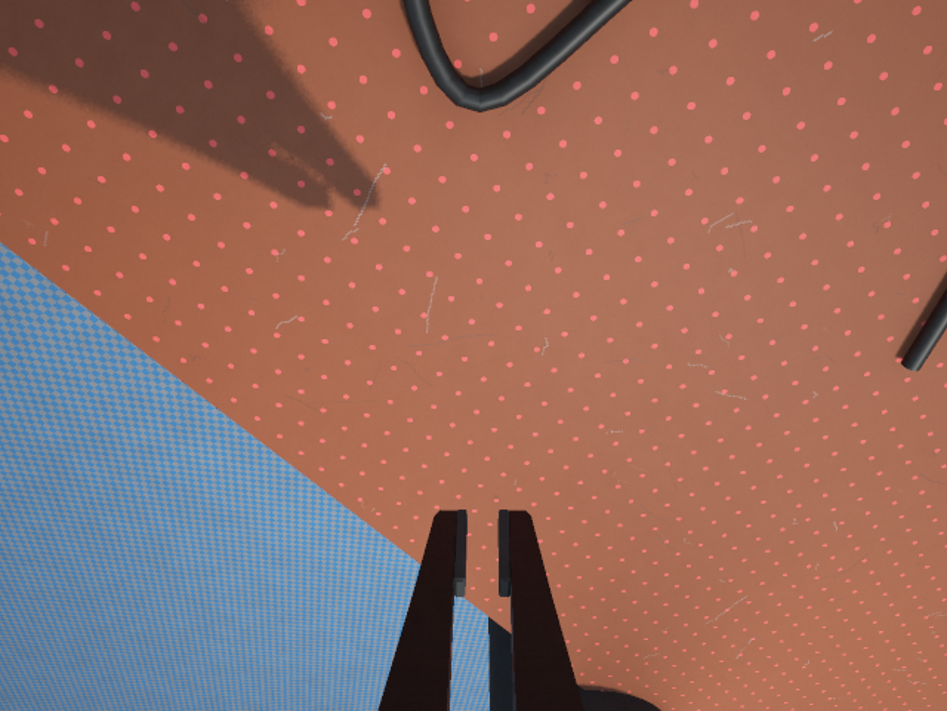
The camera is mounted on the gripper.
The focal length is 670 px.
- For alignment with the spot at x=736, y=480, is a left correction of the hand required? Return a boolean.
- false
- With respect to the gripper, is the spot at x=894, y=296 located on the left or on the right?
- right
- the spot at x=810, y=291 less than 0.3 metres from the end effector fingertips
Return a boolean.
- true
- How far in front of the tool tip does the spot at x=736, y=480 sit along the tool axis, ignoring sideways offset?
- 0.070 metres
